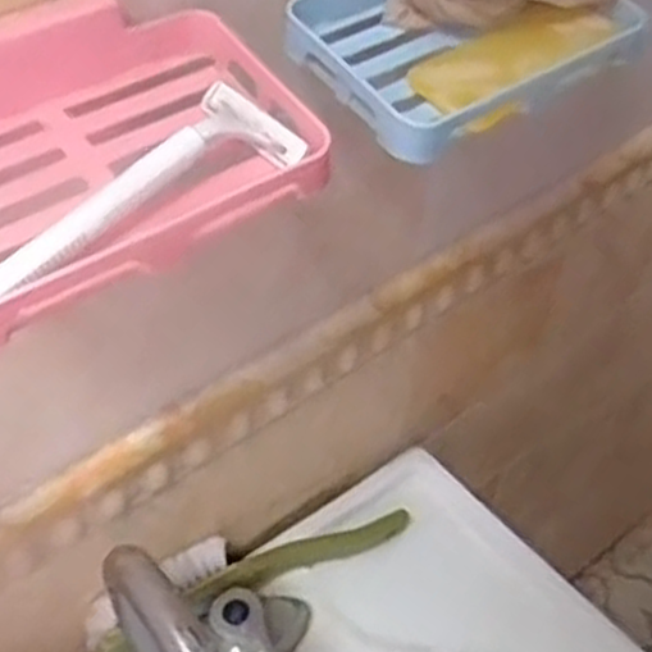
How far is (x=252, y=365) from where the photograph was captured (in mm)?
521

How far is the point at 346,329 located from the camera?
0.547 metres

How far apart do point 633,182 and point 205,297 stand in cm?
35.0

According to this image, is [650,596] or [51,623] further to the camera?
[650,596]

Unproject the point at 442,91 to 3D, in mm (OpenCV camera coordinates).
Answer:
(41, -82, 346)

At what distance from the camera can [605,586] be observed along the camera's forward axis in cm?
141.3

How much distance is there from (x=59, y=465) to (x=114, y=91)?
0.212m

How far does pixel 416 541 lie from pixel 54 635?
0.225 meters

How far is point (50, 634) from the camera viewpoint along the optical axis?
566mm

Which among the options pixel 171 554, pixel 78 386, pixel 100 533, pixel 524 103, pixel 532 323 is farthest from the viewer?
pixel 532 323

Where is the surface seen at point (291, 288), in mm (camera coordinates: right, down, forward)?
(-17, -19, 497)

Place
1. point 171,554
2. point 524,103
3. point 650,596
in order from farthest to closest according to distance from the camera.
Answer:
point 650,596 > point 171,554 > point 524,103

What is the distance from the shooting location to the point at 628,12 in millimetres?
373

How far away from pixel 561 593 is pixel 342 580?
13.5cm

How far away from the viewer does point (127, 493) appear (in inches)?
20.40

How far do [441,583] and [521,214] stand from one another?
0.778 feet

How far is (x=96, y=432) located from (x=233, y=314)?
0.269 feet

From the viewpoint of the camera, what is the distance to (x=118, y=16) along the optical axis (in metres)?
0.313

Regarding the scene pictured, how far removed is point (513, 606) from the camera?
633 mm

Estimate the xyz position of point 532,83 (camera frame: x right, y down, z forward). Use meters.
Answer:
(0.073, -0.085, 0.347)

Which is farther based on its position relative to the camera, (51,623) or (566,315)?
(566,315)

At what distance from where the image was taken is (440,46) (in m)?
0.367
